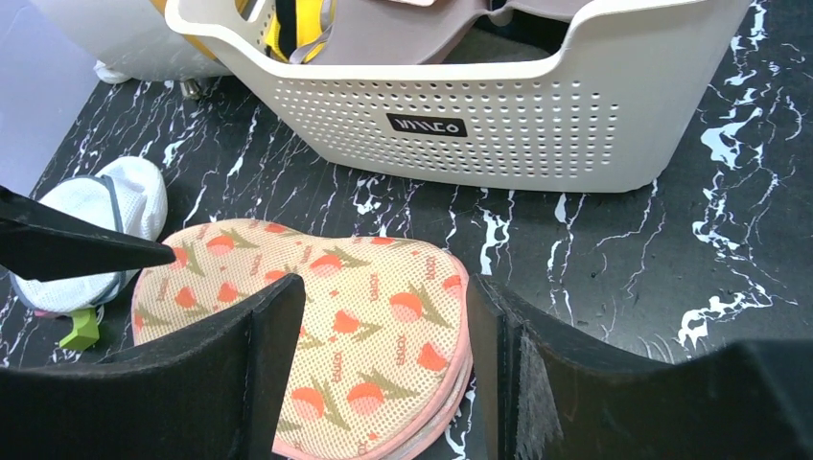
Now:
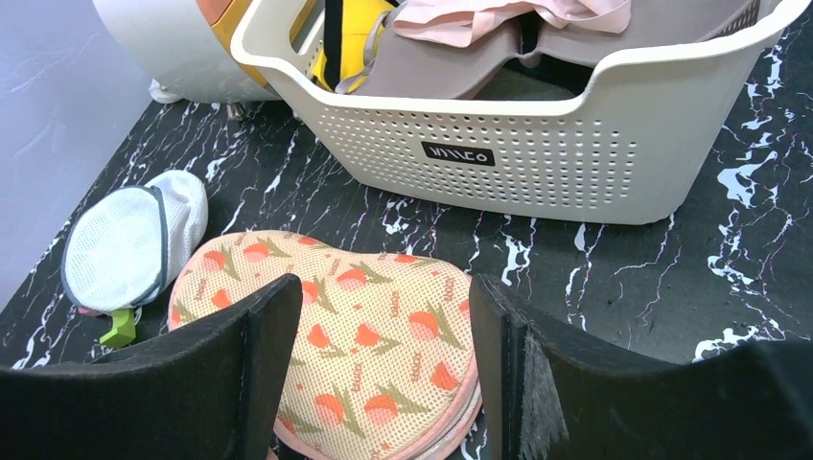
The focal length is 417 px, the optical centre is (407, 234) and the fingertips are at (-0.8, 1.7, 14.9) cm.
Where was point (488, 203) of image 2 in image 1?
[463, 177]
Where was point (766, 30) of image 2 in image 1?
out of view
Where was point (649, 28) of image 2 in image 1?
out of view
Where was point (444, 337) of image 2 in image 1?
[429, 317]
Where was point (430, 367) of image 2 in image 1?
[416, 349]
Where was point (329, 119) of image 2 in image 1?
[285, 93]
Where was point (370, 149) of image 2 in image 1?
[333, 125]
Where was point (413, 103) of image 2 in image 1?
[375, 71]
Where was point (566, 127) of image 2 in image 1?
[542, 91]
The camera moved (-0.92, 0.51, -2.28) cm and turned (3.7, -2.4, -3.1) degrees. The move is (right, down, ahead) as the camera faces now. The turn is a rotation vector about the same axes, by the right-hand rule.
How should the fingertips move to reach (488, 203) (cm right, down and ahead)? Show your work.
Same point in image 1: (463, 177)
Lens distortion: small
Corrected for the turn = (463, 177) rotated by (-3.7, 2.4, 3.1) degrees = (483, 208)
Disparity in x = 483 - 488 = -5 px, too small to triangulate
Estimated depth ~ 37.7 cm
Right of the camera = (x - centre x) * depth / focal length = (488 - 407) * 37.7 / 417 = 7.3 cm
Down from the camera = (y - centre y) * depth / focal length = (203 - 234) * 37.7 / 417 = -2.8 cm
From the fingertips = (right, down, depth) - fingertips = (7.3, -2.8, 37.7) - (-0.8, 1.7, 14.9) = (8.1, -4.5, 22.8) cm
Between the fingers? no
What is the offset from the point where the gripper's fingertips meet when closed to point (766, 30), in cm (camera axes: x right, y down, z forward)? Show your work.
Same point in image 1: out of view, so can't triangulate
Estimated depth ~ 17.4 cm
Right of the camera ~ 15.2 cm
Down from the camera ~ -8.6 cm
From the fingertips = (right, down, depth) - fingertips = (15.2, -8.6, 17.4) - (-0.8, 1.7, 14.9) = (16.0, -10.3, 2.5) cm
Between the fingers? no
